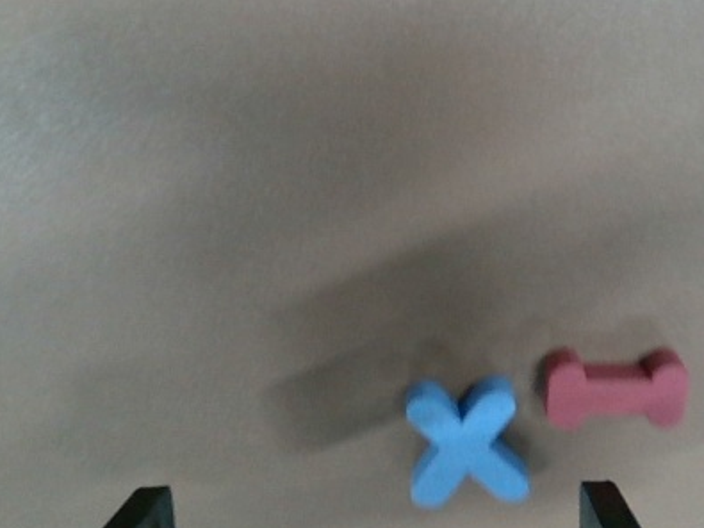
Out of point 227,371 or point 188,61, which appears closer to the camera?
point 188,61

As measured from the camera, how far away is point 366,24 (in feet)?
0.451

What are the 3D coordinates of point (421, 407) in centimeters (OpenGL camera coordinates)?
(1.6, -3.3, -16.0)

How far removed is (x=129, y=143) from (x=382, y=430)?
0.296 ft

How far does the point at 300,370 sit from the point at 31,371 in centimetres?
6.8

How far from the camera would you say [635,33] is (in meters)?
0.130

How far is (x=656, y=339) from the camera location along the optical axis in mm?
155

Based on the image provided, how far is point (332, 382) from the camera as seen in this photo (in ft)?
0.560

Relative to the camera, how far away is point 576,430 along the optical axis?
16.7 centimetres

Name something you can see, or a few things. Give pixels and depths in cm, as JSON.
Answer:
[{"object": "small red bar-shaped letter", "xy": [615, 389], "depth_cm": 15.5}]

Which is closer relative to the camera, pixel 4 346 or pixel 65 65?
pixel 65 65

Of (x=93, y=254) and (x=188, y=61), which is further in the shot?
(x=93, y=254)

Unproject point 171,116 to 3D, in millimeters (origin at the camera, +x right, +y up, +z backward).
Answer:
(-38, 31, -150)

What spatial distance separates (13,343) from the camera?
0.178m

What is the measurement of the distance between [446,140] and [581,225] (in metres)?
0.035

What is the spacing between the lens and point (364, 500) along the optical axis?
184mm

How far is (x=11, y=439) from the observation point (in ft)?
0.623

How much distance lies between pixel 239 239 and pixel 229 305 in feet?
0.056
